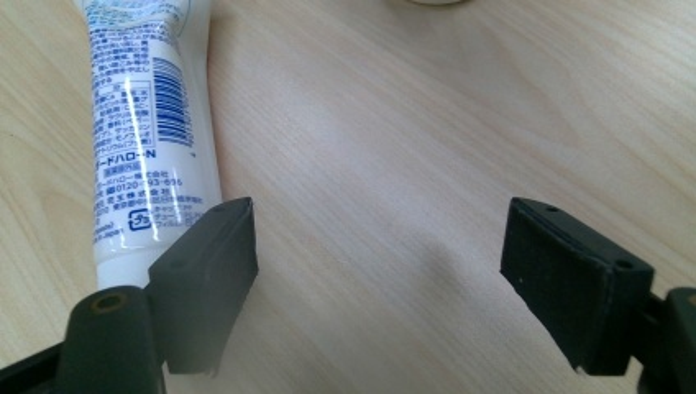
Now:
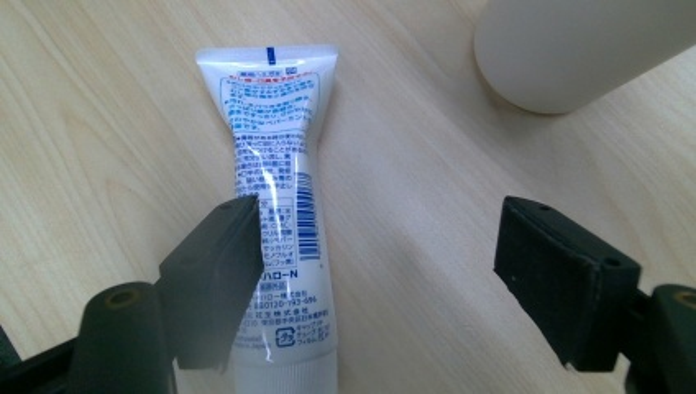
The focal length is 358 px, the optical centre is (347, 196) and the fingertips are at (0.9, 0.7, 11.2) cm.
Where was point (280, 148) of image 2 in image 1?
[137, 36]
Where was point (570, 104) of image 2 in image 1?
out of view
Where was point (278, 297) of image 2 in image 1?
[131, 178]
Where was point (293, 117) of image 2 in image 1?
[155, 11]
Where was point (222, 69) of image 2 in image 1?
out of view
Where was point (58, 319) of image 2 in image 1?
out of view
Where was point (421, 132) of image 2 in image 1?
[318, 40]
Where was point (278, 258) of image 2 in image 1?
[132, 138]
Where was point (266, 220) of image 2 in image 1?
[119, 103]
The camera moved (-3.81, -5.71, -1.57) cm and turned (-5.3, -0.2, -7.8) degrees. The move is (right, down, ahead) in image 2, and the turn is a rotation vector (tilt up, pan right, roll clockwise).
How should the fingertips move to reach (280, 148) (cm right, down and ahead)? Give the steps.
Match in image 1: (137, 36)
Lens distortion: small
Corrected for the turn = (137, 36) rotated by (5.3, 0.2, 7.8) degrees = (155, -34)
Disparity in y = -34 - 148 = -182 px
Pixels from centre = -34 - 196 = -230 px
Depth = (focal length * move down - pixels from centre * move ahead) / disparity = (358 * (-5.71) - (-230) * (-1.57)) / (-182) = (-2044.18 - 361.1) / (-182) = -2405.28 / (-182) = 13.2 cm
Right of the camera = (x - centre x) * depth / focal length = (280 - 347) * 13.2 / 358 = -2.5 cm
Down from the camera = (y - centre y) * depth / focal length = (148 - 196) * 13.2 / 358 = -1.8 cm
Offset = (right, down, depth) - fingertips = (-2.5, -1.8, 13.2) - (0.9, 0.7, 11.2) = (-3.4, -2.5, 2.0) cm
Would the fingertips close on that exact spot? no
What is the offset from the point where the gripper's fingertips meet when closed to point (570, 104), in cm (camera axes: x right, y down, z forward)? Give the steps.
Match in image 1: out of view, so can't triangulate
Estimated depth: about 15.9 cm
Right of the camera = (x - centre x) * depth / focal length = (570 - 347) * 15.9 / 358 = 9.9 cm
Down from the camera = (y - centre y) * depth / focal length = (104 - 196) * 15.9 / 358 = -4.1 cm
Offset = (right, down, depth) - fingertips = (9.9, -4.1, 15.9) - (0.9, 0.7, 11.2) = (9.0, -4.8, 4.7) cm
Would the fingertips close on that exact spot? no
